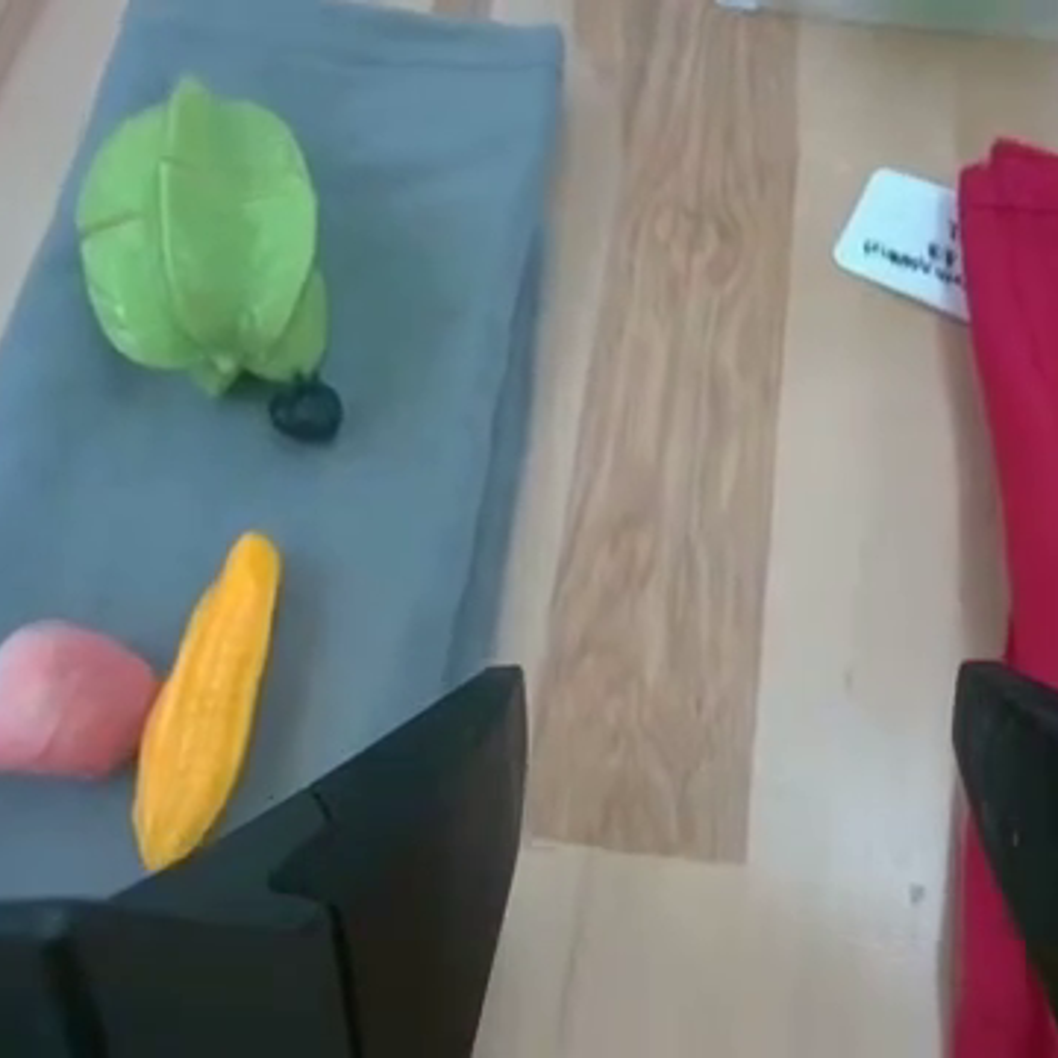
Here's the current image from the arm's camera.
- From the camera's view, to catch the white tag at (900, 251) before it topples sideways into the leaf at (292, 357), put the support on its right or left side?
- left
- If a detector's box for the leaf at (292, 357) landed squarely on the white tag at (900, 251), is the box displaced to the left or right of where it belongs?
- right
